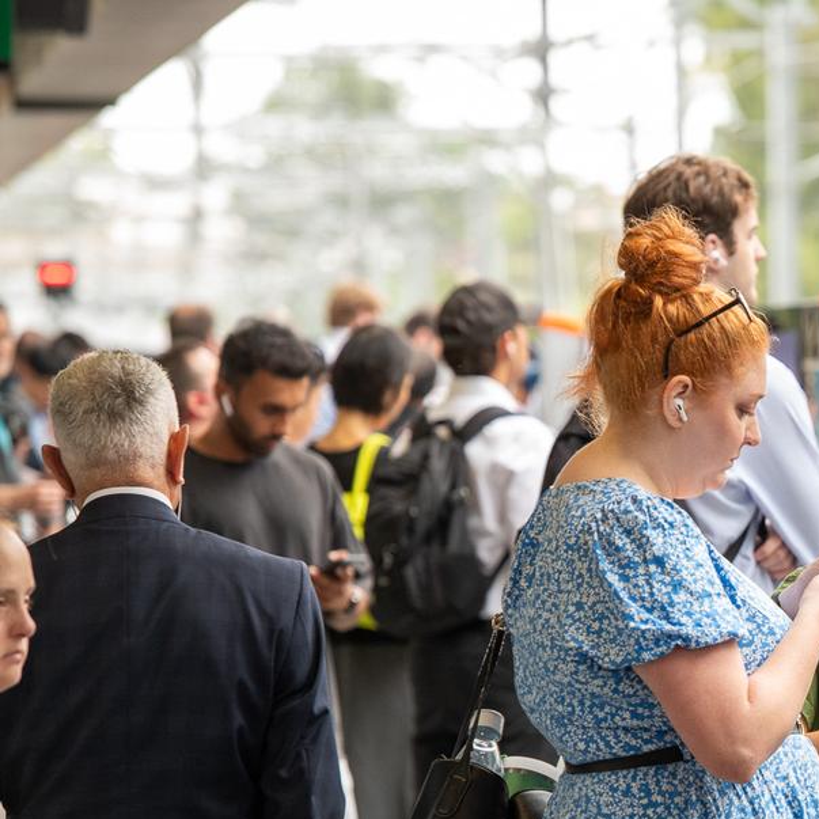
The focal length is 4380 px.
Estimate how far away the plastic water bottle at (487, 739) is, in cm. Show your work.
Opposite edges: (487, 708), (487, 769)
Actual size ≈ 9.6 cm
Size in the image = 769 - 708 = 61 px
Depth = focal length · actual size / size in the image = 4380 · 9.6 / 61 = 689.3 cm
